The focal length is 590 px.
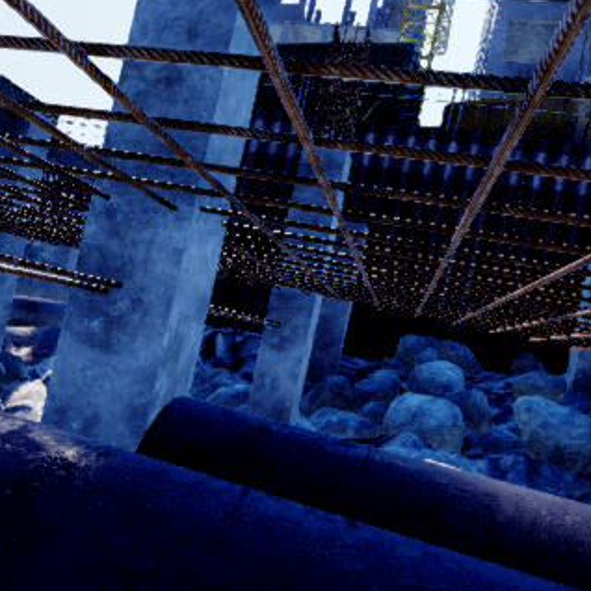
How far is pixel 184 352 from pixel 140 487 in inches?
95.4

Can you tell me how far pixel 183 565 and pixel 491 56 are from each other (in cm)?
3423

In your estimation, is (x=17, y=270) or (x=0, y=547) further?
(x=17, y=270)

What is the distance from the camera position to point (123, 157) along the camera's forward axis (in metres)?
2.25

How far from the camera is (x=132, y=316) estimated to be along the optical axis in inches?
121

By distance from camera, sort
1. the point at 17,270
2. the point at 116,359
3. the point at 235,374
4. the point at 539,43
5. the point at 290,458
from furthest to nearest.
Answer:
the point at 539,43 > the point at 235,374 > the point at 116,359 > the point at 17,270 > the point at 290,458

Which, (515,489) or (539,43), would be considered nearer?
(515,489)

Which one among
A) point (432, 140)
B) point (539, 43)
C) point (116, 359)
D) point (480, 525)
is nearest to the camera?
point (480, 525)

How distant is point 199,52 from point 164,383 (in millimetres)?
2223

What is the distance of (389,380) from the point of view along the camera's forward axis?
1236 cm

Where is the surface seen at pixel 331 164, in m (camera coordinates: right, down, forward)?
(0.44, -1.77, 8.11)

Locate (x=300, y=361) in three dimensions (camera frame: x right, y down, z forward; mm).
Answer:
(12, 863, 7945)

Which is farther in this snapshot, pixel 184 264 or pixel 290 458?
pixel 184 264

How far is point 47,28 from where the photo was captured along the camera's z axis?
1.12 meters

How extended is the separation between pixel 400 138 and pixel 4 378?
1108 cm

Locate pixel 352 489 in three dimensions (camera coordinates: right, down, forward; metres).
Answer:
(0.14, 0.52, 1.65)

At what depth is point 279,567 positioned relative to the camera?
88cm

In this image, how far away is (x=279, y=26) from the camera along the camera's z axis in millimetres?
59678

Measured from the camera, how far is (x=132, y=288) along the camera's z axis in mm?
3085

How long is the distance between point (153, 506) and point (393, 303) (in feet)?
20.3

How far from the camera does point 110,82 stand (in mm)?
1376

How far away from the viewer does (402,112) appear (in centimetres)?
1703

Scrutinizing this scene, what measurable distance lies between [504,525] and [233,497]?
0.89 metres
